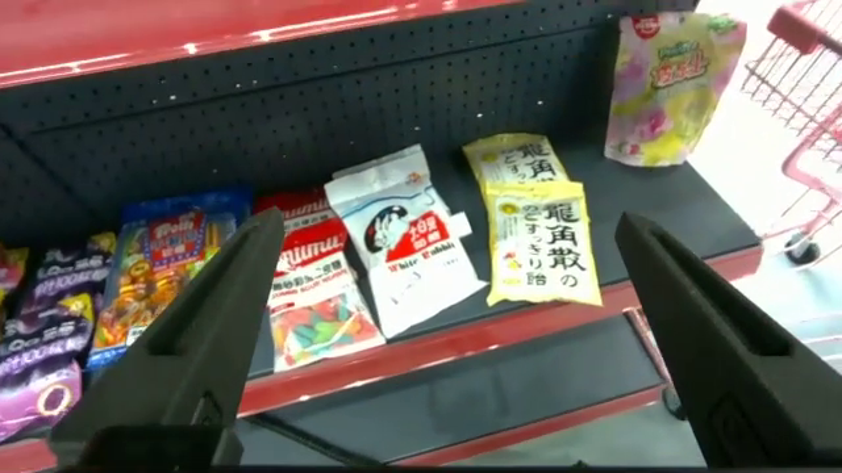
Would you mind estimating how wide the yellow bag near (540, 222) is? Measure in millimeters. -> 125 millimeters.
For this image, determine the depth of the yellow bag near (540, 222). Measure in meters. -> 0.565 meters.
